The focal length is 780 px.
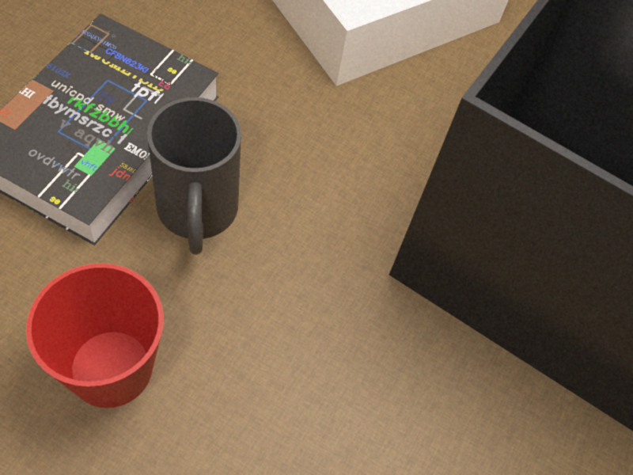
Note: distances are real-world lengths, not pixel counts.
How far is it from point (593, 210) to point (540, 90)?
0.24 meters

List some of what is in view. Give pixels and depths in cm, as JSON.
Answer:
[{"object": "book", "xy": [92, 125], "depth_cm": 63.4}, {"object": "mug", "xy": [195, 146], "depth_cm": 62.8}, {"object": "cup", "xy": [97, 332], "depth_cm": 57.2}]

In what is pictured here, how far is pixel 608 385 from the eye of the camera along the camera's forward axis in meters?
0.56

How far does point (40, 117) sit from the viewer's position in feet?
2.08

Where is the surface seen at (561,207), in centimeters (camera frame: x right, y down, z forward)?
(14.4, -1.8, 45.9)

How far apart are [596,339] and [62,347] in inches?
14.47

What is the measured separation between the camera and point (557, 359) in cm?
57.7

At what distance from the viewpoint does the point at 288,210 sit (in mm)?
652

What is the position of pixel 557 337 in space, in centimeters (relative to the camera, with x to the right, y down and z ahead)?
(17.2, 7.2, 55.7)

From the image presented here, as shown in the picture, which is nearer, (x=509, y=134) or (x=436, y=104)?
(x=509, y=134)

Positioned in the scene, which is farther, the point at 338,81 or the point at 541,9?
the point at 338,81

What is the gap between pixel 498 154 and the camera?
458 mm

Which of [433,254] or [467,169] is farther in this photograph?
[433,254]

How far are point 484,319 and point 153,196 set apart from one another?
28.4 cm

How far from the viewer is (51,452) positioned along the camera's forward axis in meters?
0.53

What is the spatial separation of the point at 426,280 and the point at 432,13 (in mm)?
263

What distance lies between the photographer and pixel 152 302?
0.52 m

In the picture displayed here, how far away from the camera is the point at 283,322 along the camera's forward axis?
0.60m
